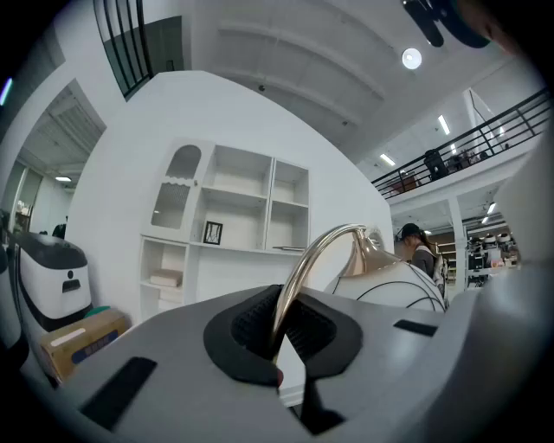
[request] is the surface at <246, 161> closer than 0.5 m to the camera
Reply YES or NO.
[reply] NO
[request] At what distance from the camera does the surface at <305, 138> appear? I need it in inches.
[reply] around 55.2 in
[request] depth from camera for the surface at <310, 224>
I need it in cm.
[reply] around 86.1 cm
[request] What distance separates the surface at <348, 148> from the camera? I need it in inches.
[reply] around 191.4 in
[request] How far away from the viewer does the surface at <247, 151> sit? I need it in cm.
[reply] around 82.5 cm
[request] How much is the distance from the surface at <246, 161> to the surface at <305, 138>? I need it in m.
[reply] around 0.930 m
